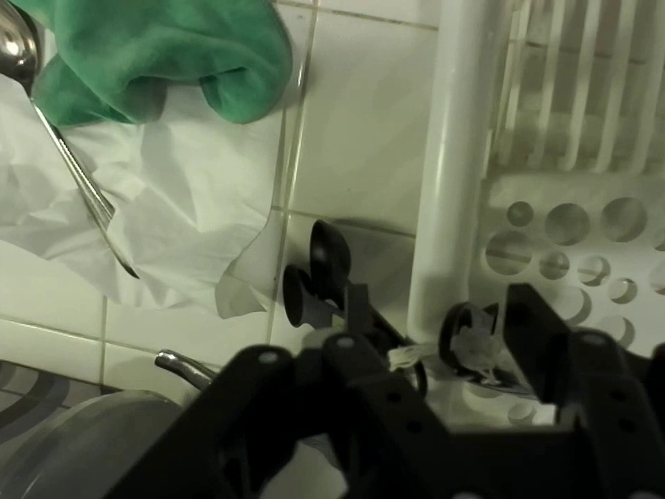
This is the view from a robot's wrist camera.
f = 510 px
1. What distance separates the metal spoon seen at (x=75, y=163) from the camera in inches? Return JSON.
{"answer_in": 12.4}
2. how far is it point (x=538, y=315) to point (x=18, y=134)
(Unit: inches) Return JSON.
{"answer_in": 12.5}
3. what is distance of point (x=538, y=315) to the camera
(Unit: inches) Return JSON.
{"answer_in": 5.4}
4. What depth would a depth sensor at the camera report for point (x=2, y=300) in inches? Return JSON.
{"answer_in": 14.1}
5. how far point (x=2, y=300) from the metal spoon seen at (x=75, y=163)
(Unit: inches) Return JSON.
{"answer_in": 4.7}
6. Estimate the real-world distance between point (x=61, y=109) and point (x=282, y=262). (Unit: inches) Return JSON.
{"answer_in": 5.9}
